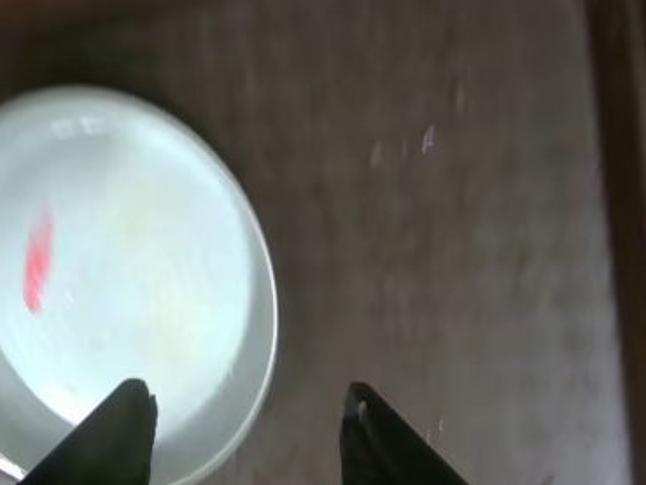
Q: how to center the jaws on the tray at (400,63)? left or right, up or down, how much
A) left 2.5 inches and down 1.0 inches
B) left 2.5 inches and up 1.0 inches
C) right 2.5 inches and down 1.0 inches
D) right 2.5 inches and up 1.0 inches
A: D
